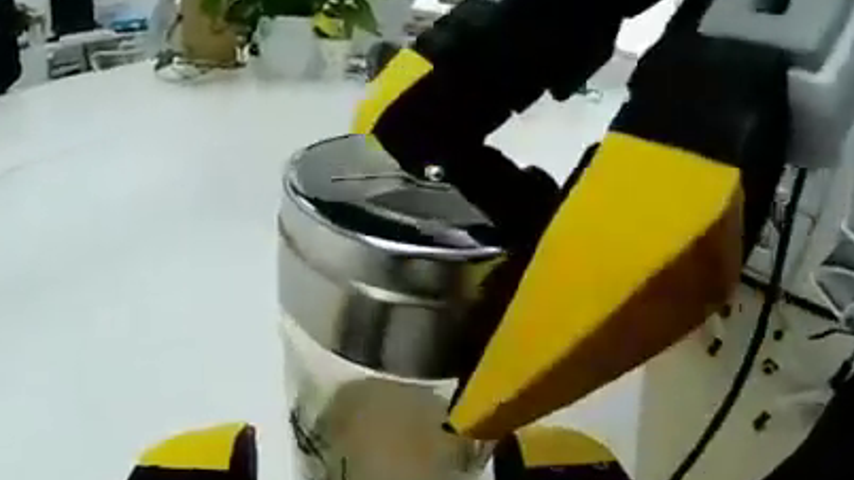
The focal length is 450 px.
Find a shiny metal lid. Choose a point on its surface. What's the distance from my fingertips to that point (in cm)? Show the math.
Where the fingertips would meet: at (371, 404), depth ≈ 12.4 cm
Shiny metal lid: at (387, 251), depth ≈ 6.6 cm
Ahead = object depth − fingertip depth = 6.6 − 12.4 = -5.8 cm
Right of the fingertips ≈ 0.4 cm
Down from the fingertips ≈ -4.8 cm
Straight-line distance = √(ahead² + right² + down²) = √((-5.8)² + 0.4² + (-4.8)²) = 7.5 cm
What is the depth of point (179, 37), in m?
0.81
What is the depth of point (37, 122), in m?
0.52
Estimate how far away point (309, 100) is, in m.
0.68
